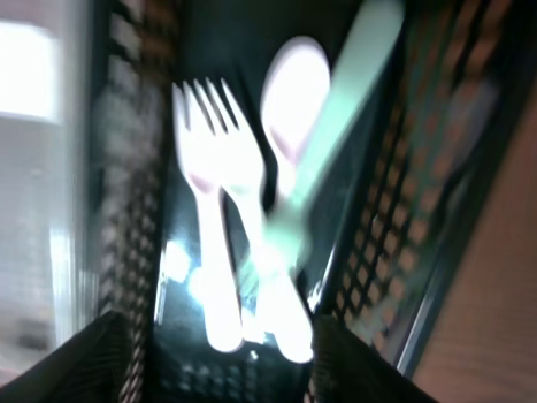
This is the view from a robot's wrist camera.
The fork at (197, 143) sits 117 mm from the gripper's fingertips.
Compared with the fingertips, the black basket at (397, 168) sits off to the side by 77 mm right.
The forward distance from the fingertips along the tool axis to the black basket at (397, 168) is 82 mm.
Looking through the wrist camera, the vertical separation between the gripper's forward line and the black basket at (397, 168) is 19 mm up.
